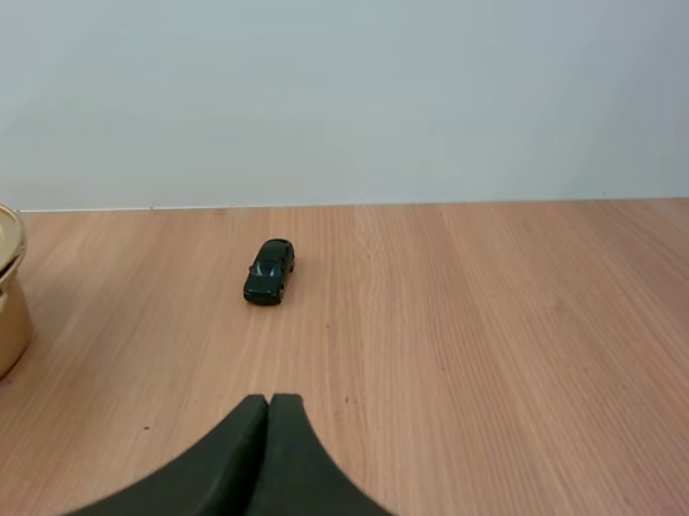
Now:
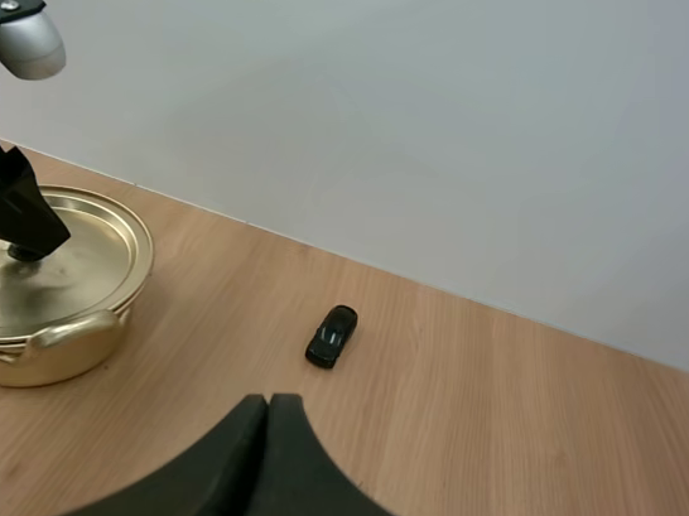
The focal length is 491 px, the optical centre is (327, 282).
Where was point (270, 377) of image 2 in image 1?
[211, 332]
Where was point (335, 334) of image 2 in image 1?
[273, 267]
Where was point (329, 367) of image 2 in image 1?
[277, 302]
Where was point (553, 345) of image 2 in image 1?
[511, 215]
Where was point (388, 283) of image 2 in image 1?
[319, 214]
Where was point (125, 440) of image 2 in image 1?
[45, 446]
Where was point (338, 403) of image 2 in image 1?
[297, 331]
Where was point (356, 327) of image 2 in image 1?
[295, 256]
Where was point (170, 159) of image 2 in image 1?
[44, 166]
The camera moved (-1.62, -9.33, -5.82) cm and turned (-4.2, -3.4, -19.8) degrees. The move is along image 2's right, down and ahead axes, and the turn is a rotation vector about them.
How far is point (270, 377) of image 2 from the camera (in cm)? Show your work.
In image 1: (211, 332)
Lens distortion: small
With the camera's turn undone = (211, 332) rotated by (4.2, 3.4, 19.8) degrees = (237, 260)
Disparity in y = 260 - 377 = -117 px
Pixels from centre = 260 - 282 = -22 px
Depth = (focal length * move down - pixels from centre * move ahead) / disparity = (491 * (-9.33) - (-22) * (-5.82)) / (-117) = (-4581.03 - 128.04) / (-117) = -4709.07 / (-117) = 40.2 cm
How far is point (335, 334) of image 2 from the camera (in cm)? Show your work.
In image 1: (273, 267)
Lens distortion: small
With the camera's turn undone = (273, 267) rotated by (4.2, 3.4, 19.8) degrees = (316, 219)
Disparity in y = 219 - 334 = -115 px
Pixels from centre = 219 - 282 = -63 px
Depth = (focal length * move down - pixels from centre * move ahead) / disparity = (491 * (-9.33) - (-63) * (-5.82)) / (-115) = (-4581.03 - 366.66) / (-115) = -4947.69 / (-115) = 43.0 cm
